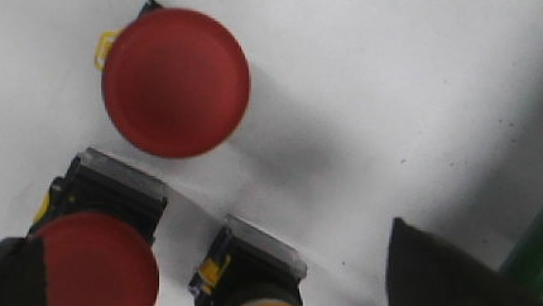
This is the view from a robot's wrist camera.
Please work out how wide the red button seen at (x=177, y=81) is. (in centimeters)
Around 3.8 cm, I'd say.
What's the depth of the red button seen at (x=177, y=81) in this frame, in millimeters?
Roughly 160 mm.
